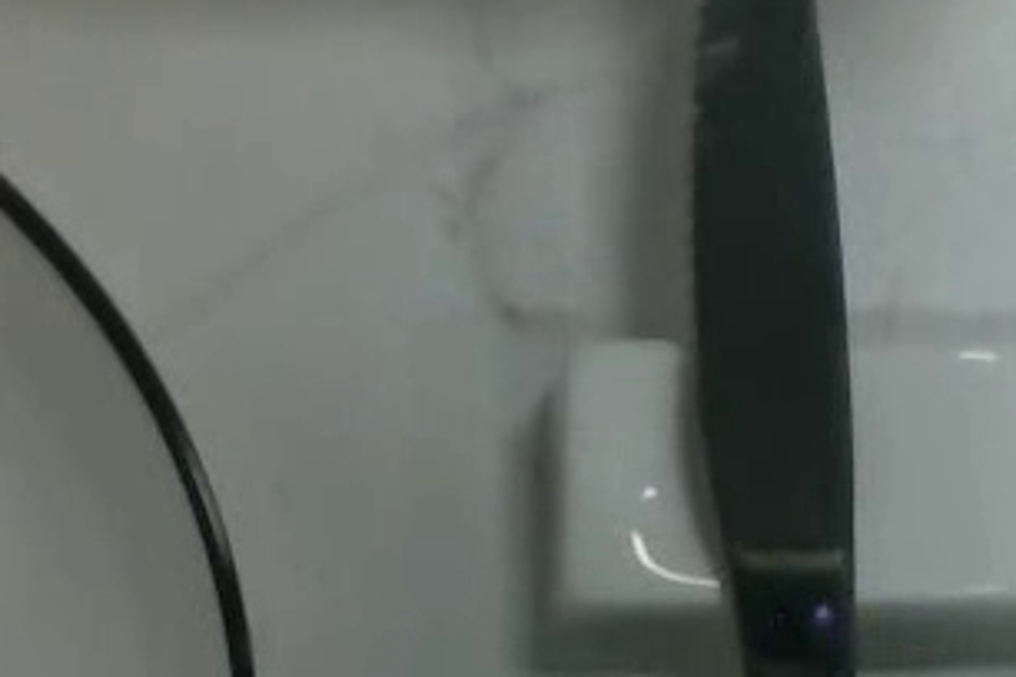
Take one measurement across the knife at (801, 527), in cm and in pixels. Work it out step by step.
Real span ≈ 1.5 cm
Edge pixels: (715, 532), (855, 525)
Apparent span = √((855 - 715)² + (532 - 525)²) = 140 px
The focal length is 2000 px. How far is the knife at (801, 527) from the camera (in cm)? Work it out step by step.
Depth = focal length × real span / apparent span = 2000 × 1.5 / 140 = 21.4 cm
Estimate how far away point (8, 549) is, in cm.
23.1
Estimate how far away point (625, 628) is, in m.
0.230
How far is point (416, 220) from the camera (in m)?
0.239
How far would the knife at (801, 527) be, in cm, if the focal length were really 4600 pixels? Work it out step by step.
Depth = focal length × real span / apparent span = 4600 × 1.5 / 140 = 49.3 cm
